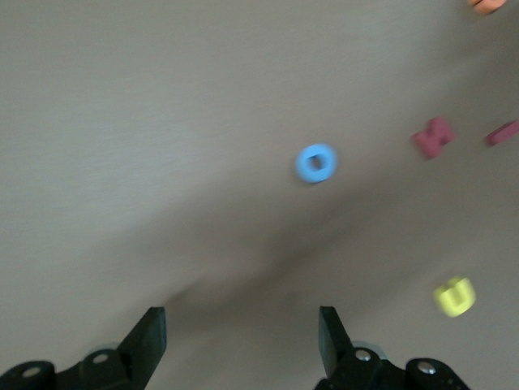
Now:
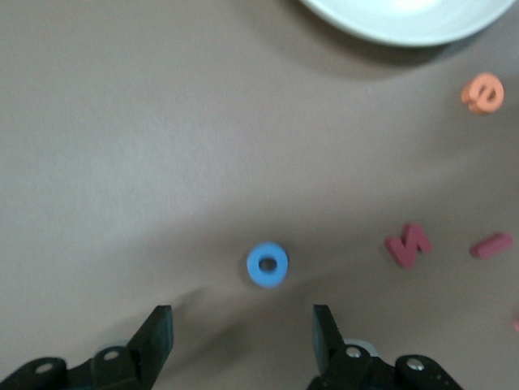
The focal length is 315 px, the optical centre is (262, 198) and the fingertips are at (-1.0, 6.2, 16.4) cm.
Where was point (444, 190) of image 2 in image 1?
[461, 86]
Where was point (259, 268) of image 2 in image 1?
[309, 166]
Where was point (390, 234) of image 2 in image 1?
[417, 129]
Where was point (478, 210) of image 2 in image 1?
[490, 102]
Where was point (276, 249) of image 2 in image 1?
[323, 147]
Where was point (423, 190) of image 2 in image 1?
[442, 88]
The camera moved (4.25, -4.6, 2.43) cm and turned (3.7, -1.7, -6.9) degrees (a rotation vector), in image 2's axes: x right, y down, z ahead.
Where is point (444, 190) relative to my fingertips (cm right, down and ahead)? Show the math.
Match in image 1: (461, 86)
Lens distortion: small
Corrected for the turn = (461, 86) rotated by (-3.7, 1.7, 6.9) degrees = (481, 131)
Disparity in y = 131 - 190 = -59 px
Pixels from centre = 131 - 198 = -67 px
Depth = (focal length × move down - pixels from centre × move ahead) / disparity = (315 × (-4.6) - (-67) × 2.43) / (-59) = (-1449 - (-162.81)) / (-59) = -1286.19 / (-59) = 21.8 cm
Right of the camera ≈ 12.7 cm
Down from the camera ≈ -0.6 cm
From the fingertips = (right, down, depth) - fingertips = (12.7, -0.6, 21.8) - (-1.0, 6.2, 16.4) = (13.7, -6.8, 5.4) cm
Is that point where the fingertips would close? no
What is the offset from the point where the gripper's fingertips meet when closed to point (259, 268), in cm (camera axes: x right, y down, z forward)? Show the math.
Match in image 1: (309, 166)
Lens distortion: small
Corrected for the turn = (309, 166) rotated by (-3.7, 1.7, 6.9) degrees = (321, 193)
Disparity in y = 193 - 268 = -75 px
Pixels from centre = 193 - 198 = -5 px
Depth = (focal length × move down - pixels from centre × move ahead) / disparity = (315 × (-4.6) - (-5) × 2.43) / (-75) = (-1449 - (-12.15)) / (-75) = -1436.85 / (-75) = 19.2 cm
Right of the camera = (x - centre x) × depth / focal length = (259 - 262) × 19.2 / 315 = -0.2 cm
Down from the camera = (y - centre y) × depth / focal length = (268 - 198) × 19.2 / 315 = 4.3 cm
From the fingertips = (right, down, depth) - fingertips = (-0.2, 4.3, 19.2) - (-1.0, 6.2, 16.4) = (0.8, -1.9, 2.8) cm
Is that point where the fingertips would close? no
